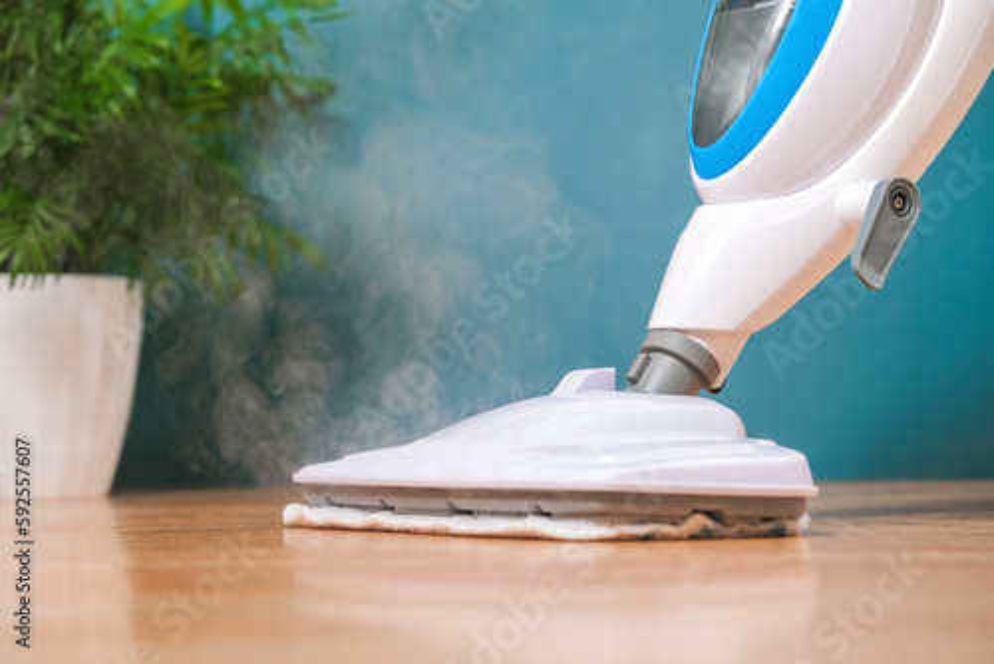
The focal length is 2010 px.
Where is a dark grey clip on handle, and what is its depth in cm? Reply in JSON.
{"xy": [885, 229], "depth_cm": 110.0}
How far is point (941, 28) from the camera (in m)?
1.116
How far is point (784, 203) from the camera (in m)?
1.136
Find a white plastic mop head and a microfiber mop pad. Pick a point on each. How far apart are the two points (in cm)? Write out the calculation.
White plastic mop head: pixel (571, 474), depth ≈ 100.8 cm
Microfiber mop pad: pixel (533, 523), depth ≈ 102.3 cm
Gap across the image ≈ 3.2 cm
Depth gap = 102.3 - 100.8 = 1.5 cm
Straight-line distance = √(gap across the image² + depth gap²) = √(3.2² + 1.5²) = 3.5 cm
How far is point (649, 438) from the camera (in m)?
1.056
